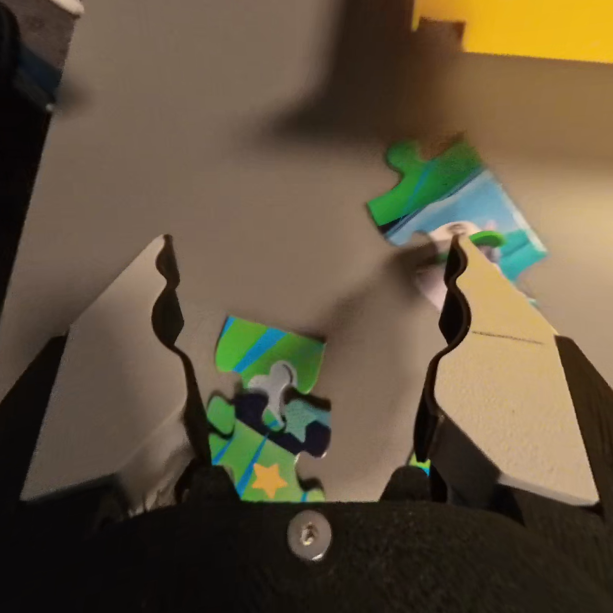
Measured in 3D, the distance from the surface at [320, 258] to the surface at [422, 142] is 0.06 m.
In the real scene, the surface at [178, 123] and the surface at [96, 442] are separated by 0.15 m, point to point.
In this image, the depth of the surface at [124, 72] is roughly 0.17 m.
